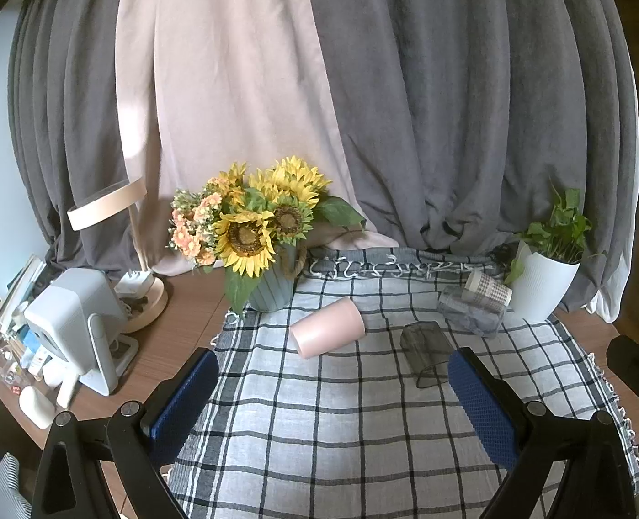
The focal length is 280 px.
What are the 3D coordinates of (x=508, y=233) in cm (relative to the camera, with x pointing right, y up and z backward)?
(47.3, 7.1, -58.9)

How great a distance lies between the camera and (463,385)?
8.9cm

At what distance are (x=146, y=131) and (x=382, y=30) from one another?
0.529 m

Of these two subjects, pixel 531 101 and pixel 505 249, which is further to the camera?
pixel 505 249

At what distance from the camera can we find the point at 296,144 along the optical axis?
0.503 m

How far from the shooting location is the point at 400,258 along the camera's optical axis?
613 mm

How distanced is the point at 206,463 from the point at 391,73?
650 mm

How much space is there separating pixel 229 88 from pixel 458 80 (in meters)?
0.438

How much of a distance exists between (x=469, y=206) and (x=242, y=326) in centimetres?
50.0

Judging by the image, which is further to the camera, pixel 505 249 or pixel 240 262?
pixel 505 249

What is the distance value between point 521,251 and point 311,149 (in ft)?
1.445

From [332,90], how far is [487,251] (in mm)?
507

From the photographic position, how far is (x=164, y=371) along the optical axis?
41.1 centimetres

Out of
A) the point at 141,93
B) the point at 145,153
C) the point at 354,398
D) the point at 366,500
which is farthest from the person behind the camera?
the point at 145,153

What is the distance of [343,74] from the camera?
446 millimetres

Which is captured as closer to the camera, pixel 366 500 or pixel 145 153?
pixel 366 500

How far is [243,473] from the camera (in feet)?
0.874

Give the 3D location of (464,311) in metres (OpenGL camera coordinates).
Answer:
(0.267, -0.095, -0.462)

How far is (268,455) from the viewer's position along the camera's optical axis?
28.9 centimetres

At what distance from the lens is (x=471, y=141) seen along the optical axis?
1.467 feet

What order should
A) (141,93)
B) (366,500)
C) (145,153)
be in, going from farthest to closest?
(145,153), (141,93), (366,500)

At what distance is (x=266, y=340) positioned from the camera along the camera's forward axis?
0.467m

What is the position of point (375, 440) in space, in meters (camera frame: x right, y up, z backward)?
(0.070, -0.232, -0.301)
